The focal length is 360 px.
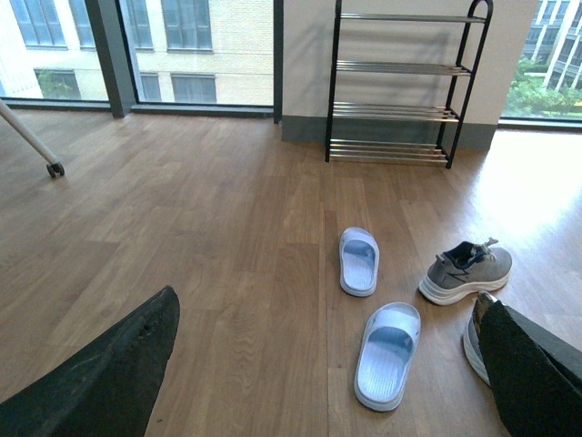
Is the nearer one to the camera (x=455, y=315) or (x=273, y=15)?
(x=455, y=315)

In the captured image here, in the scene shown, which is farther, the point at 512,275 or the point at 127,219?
the point at 127,219

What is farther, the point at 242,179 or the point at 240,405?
the point at 242,179

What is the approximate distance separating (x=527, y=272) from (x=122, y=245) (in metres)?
1.038

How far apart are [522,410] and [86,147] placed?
1.837 m

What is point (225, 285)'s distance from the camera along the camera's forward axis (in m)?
0.835

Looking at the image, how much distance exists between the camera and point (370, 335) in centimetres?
66.0

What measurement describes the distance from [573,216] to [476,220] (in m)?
0.313

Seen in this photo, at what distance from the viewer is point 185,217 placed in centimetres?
109.2

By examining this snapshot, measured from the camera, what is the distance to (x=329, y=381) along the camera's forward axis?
0.638 m

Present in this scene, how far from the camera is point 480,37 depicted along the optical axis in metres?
1.350

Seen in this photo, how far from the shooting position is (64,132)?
69.29 inches

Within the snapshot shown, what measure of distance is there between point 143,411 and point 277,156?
144.6 cm

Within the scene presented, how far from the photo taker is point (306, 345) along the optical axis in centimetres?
69.8

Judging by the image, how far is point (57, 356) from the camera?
2.186 ft

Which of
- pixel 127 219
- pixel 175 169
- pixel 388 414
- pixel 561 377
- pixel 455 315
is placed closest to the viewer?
pixel 561 377

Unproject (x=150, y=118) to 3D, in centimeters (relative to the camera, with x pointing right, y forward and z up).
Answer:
(-76.9, 198.0, 57.3)

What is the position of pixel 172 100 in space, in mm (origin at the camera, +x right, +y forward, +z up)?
(-704, 2148, 729)

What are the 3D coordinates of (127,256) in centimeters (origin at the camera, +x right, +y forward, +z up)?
(-42.0, 93.1, -8.5)

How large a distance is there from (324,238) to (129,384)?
0.926 metres

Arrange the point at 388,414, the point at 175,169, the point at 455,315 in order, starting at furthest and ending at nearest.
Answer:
the point at 175,169
the point at 455,315
the point at 388,414

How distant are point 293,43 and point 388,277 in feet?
3.359

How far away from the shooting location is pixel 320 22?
136.3cm
